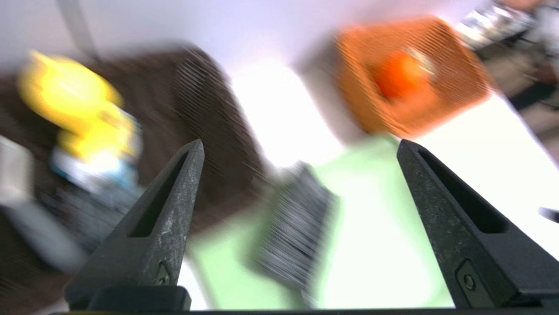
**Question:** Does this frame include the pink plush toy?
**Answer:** Nope

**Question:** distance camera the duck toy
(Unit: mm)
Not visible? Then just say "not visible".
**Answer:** 236 mm

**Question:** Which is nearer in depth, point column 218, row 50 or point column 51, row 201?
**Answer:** Point column 51, row 201

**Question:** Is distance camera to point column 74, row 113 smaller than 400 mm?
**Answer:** Yep

